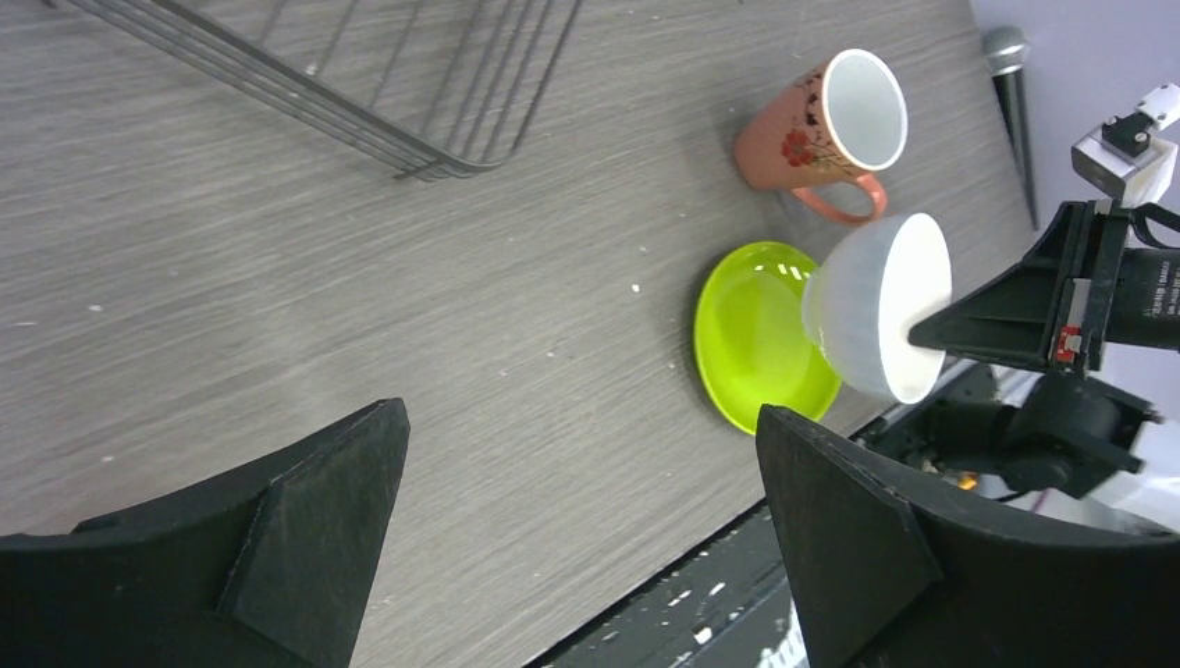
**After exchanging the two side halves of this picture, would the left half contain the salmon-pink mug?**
Yes.

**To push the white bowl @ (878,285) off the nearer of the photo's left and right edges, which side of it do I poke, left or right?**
Left.

